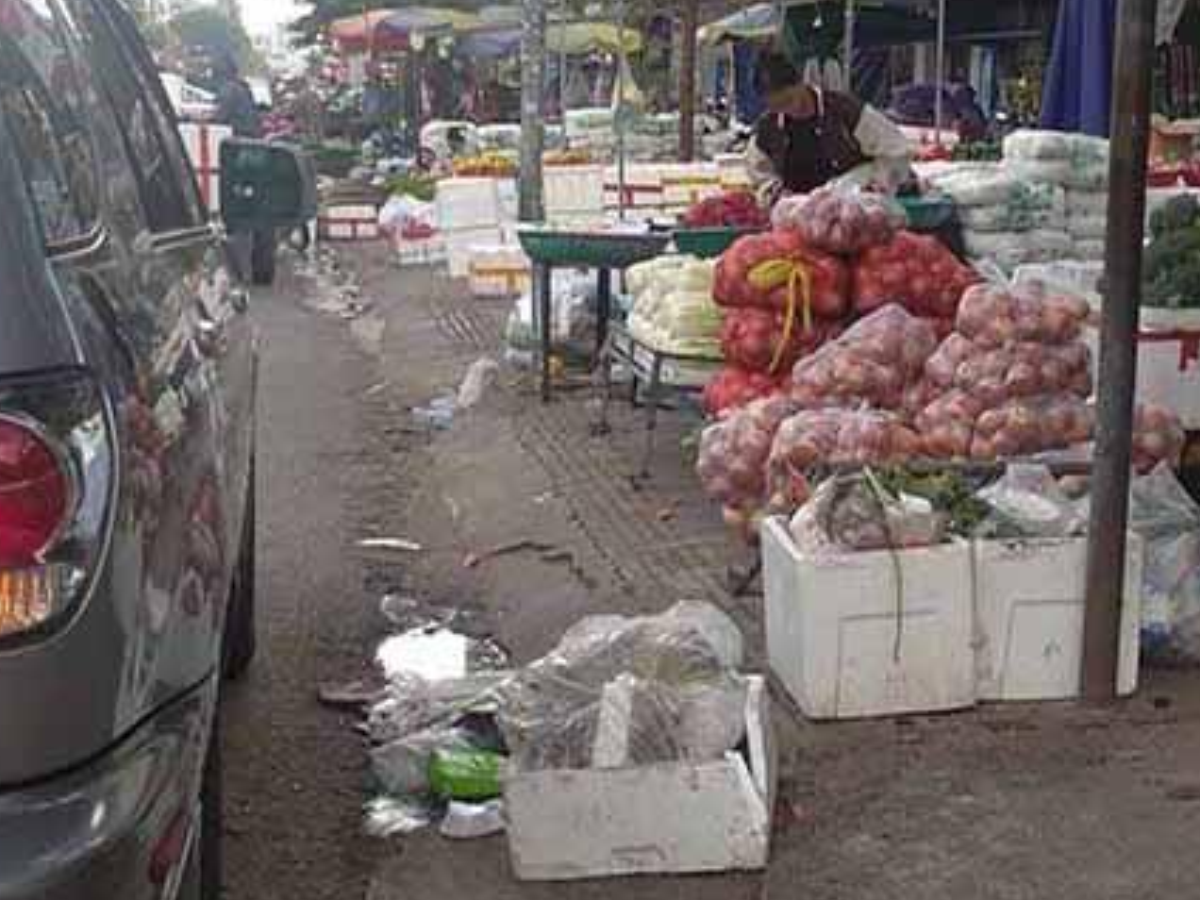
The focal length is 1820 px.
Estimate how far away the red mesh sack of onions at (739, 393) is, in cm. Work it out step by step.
Edge pixels: (704, 412), (787, 378)
Real span ≈ 35.1 cm
Span in pixels = √((787 - 704)² + (412 - 378)²) = 90 px
Distance = focal length · real span / span in pixels = 1820 · 35.1 / 90 = 709.8 cm
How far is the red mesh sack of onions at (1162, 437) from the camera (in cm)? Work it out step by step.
Edge pixels: (1145, 402), (1145, 473)
Real span ≈ 23.4 cm
Span in pixels = 473 - 402 = 71 px
Distance = focal length · real span / span in pixels = 1820 · 23.4 / 71 = 599.8 cm
